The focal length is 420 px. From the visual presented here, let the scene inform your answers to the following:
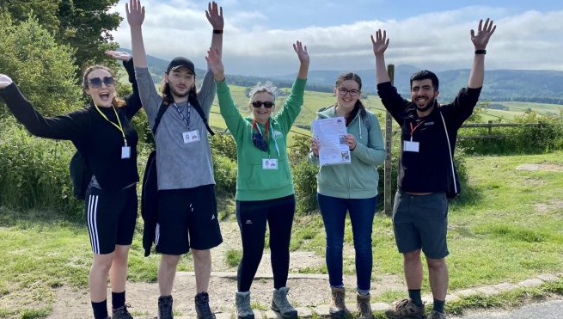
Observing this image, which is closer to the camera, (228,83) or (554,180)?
(228,83)

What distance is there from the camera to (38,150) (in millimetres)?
8876

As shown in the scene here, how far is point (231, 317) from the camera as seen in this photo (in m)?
4.05

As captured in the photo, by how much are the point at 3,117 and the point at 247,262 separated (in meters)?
11.3

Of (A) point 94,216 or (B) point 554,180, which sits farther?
(B) point 554,180

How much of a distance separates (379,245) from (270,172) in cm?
400

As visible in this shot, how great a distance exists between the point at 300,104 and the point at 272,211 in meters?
1.12

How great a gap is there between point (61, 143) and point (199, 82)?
6.96 meters

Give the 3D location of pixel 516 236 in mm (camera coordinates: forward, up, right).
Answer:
(6878, -1259, 3823)

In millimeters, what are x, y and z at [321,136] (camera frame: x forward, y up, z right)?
(3948, 217, 377)

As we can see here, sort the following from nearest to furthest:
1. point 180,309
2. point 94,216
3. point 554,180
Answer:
point 94,216 → point 180,309 → point 554,180

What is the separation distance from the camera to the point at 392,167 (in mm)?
9898

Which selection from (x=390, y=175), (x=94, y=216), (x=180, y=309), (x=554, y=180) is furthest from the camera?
(x=554, y=180)

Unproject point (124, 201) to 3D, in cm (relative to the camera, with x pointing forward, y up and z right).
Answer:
(366, -36, -134)

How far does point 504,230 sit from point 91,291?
6.52m

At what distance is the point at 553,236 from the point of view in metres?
6.74

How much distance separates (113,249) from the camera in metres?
3.68

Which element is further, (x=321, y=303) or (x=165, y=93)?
(x=321, y=303)

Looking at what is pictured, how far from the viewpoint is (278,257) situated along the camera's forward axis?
160 inches

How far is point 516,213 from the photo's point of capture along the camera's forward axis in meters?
8.60

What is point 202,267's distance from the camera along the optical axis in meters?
3.91

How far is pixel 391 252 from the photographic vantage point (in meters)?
6.60

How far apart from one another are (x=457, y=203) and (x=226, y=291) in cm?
657
